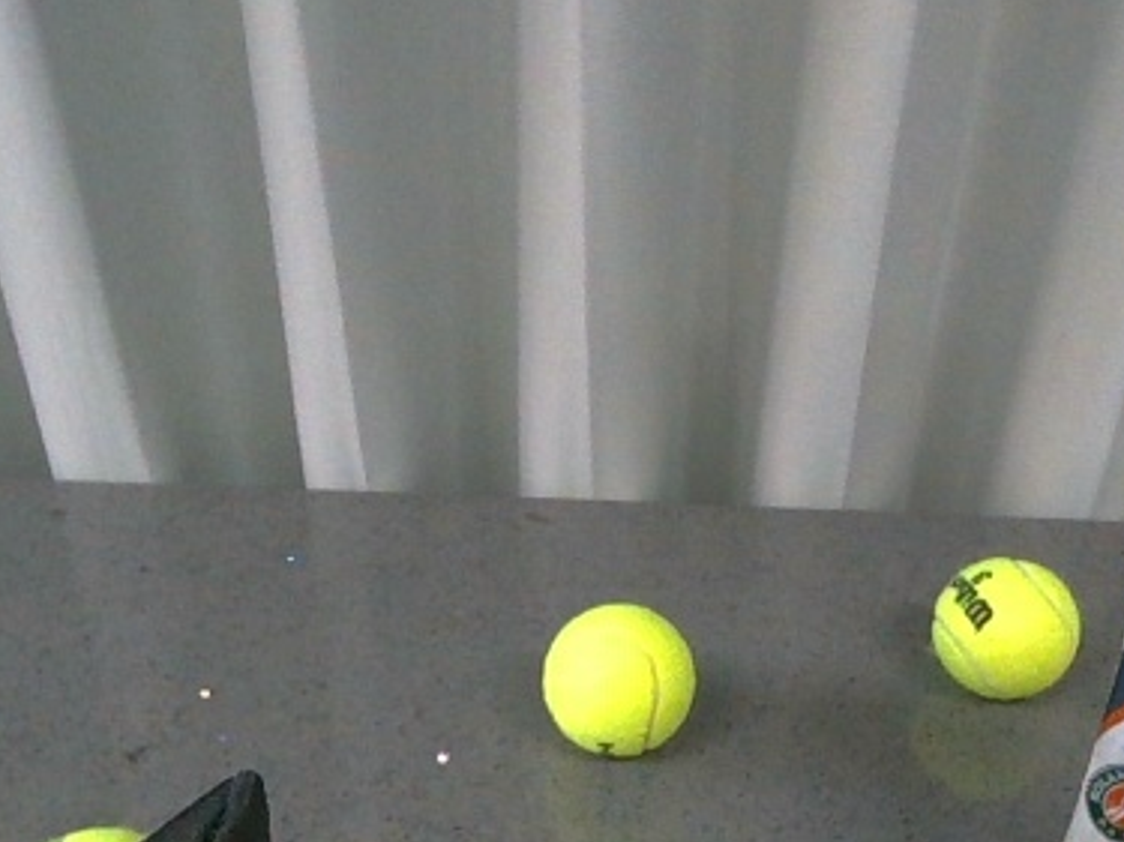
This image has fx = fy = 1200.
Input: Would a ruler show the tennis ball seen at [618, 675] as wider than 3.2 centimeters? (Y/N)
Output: Y
